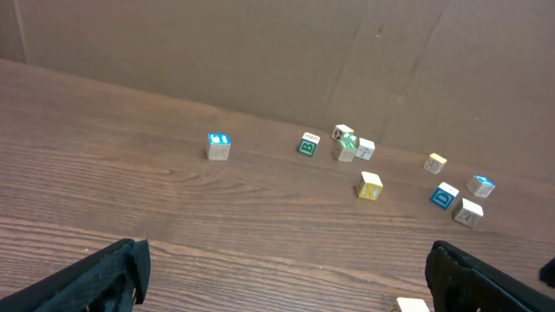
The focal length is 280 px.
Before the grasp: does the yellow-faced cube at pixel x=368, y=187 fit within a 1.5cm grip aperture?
nope
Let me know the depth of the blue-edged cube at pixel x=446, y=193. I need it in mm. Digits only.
474
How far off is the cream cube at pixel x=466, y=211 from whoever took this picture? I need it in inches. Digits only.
17.5
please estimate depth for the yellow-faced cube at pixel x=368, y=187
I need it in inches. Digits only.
17.2
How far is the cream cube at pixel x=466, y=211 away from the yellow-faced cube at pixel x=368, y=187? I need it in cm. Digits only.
16.5
